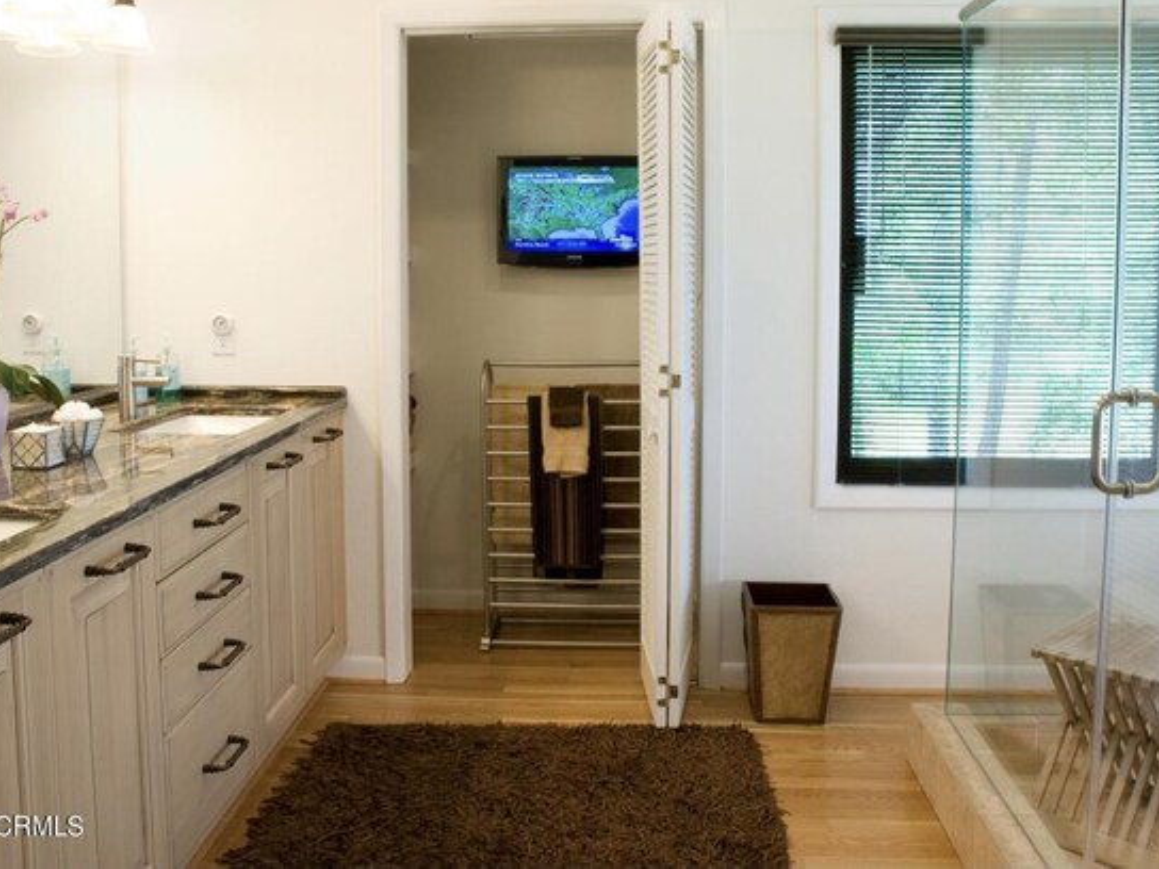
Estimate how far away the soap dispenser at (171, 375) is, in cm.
368.8
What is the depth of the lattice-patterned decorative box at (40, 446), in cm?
248.6
